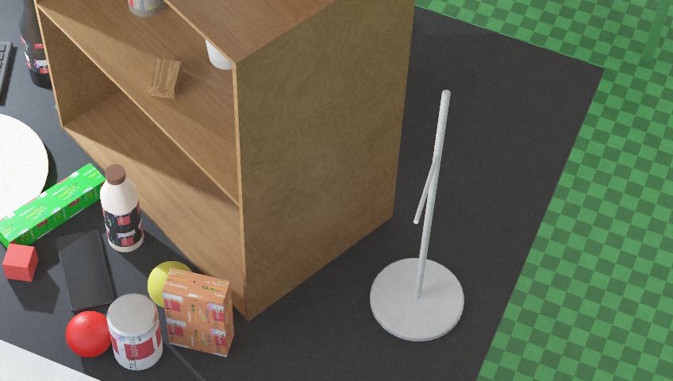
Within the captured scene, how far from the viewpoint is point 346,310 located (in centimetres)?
220.1

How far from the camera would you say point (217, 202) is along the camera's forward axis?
2303 mm

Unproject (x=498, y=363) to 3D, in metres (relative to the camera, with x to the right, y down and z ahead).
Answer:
(0.355, 0.379, 3.109)

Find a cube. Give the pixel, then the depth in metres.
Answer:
(20, 262), 2.188 metres

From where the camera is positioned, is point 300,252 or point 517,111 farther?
point 517,111

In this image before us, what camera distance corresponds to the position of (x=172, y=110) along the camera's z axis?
79.77 inches

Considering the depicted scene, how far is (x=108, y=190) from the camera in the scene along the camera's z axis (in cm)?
214.0

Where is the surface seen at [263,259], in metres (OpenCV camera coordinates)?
(-0.107, 0.101, 2.080)

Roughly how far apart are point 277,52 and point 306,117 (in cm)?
17.5

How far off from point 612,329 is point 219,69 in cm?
143.3

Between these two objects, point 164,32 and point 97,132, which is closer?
point 164,32

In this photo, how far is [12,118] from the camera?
238.2 cm

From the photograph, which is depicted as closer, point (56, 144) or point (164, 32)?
point (164, 32)

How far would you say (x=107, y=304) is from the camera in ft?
7.189

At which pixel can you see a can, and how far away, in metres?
[135,331], 2.044 metres

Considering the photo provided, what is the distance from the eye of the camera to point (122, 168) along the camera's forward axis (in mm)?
2128

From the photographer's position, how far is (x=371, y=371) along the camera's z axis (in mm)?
2141

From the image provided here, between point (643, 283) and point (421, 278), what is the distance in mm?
1234

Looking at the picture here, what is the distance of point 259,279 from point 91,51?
16.42 inches
